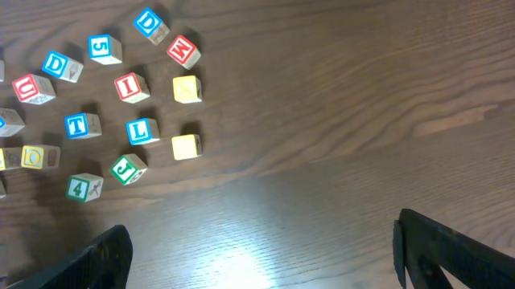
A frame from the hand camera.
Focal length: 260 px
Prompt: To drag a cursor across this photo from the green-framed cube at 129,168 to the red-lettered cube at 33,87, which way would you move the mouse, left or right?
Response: left

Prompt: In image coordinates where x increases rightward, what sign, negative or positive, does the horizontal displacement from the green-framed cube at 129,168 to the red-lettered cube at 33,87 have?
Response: negative

